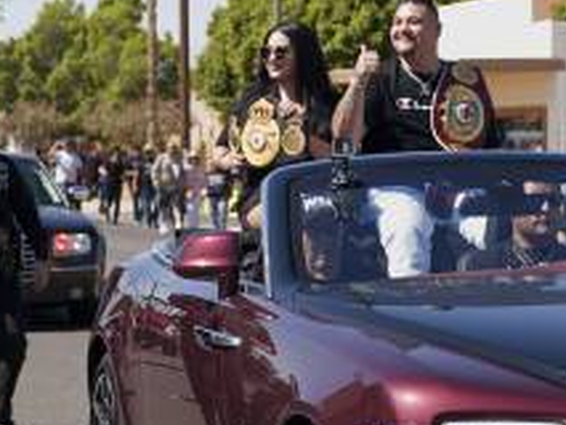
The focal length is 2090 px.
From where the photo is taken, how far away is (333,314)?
5.82 metres

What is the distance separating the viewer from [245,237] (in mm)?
7104

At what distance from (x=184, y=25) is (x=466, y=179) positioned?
40829mm

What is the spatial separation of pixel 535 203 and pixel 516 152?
0.90 ft

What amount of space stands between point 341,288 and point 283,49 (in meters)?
3.14

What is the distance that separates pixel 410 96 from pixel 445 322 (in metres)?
3.74

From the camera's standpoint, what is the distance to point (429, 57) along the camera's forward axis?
30.2 feet

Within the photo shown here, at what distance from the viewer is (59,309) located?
20970mm

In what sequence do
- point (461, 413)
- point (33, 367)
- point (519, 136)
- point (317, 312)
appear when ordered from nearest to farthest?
point (461, 413) < point (317, 312) < point (33, 367) < point (519, 136)

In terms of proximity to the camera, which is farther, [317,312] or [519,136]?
[519,136]

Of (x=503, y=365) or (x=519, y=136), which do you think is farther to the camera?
(x=519, y=136)

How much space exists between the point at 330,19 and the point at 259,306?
2666 inches

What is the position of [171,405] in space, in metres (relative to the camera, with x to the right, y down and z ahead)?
(-0.38, 0.66, 7.17)

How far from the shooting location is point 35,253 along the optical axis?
1034 centimetres

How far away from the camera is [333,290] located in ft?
20.3

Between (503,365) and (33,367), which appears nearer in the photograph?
(503,365)

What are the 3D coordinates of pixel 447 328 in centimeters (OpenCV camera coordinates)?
(43, 30, 547)

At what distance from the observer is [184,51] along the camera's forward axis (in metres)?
47.5

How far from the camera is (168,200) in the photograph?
43284 millimetres

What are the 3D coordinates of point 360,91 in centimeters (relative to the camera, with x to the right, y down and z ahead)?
(32, -50, 873)

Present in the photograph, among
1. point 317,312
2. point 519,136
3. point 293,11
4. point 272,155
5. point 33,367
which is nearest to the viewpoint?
point 317,312

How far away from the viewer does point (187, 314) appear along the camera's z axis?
704 centimetres

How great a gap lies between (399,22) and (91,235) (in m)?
9.93
